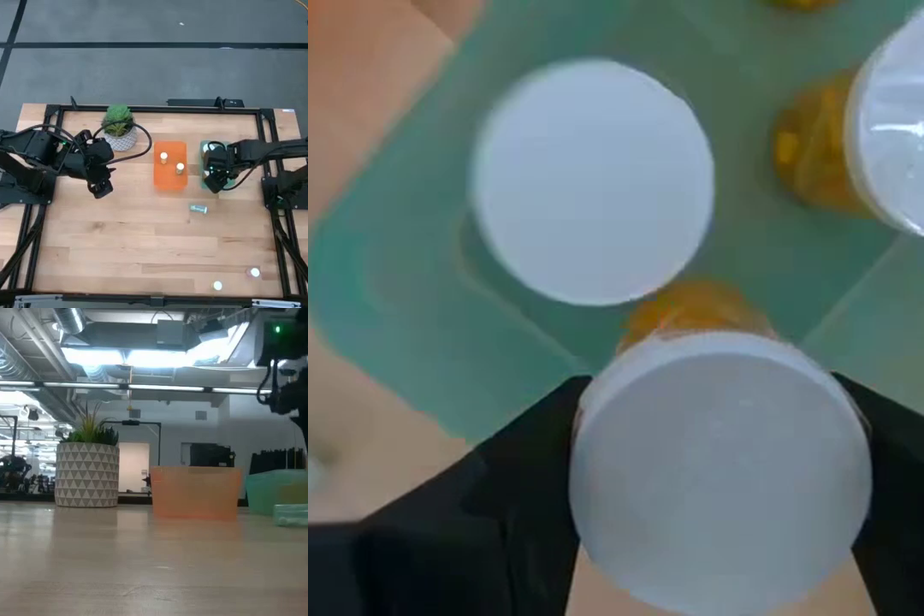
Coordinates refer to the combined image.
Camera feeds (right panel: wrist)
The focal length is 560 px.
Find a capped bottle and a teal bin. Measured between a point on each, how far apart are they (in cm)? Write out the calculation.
Capped bottle: at (721, 461), depth ≈ 7.8 cm
Teal bin: at (386, 272), depth ≈ 17.3 cm
Offset in the image plane ≈ 9.9 cm
Depth offset = 17.3 − 7.8 = 9.5 cm
Distance = √(offset in the image plane² + depth offset²) = √(9.9² + 9.5²) = 13.7 cm
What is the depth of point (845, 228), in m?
0.180
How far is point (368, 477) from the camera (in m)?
0.186
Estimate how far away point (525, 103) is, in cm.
10.3
